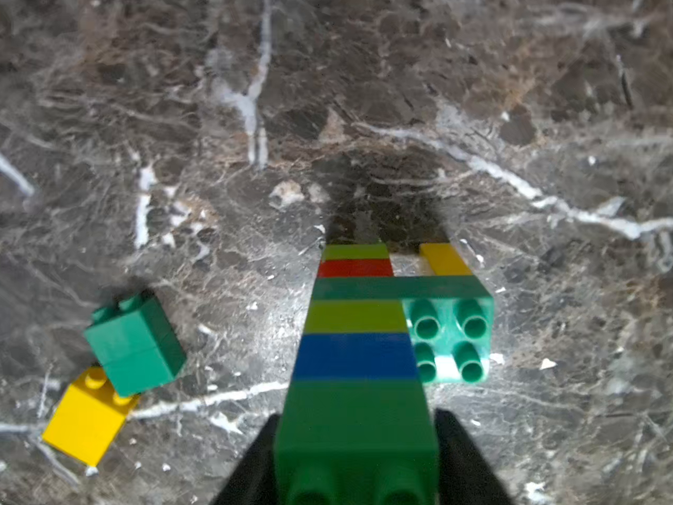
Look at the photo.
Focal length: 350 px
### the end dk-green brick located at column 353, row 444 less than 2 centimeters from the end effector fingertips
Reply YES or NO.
NO

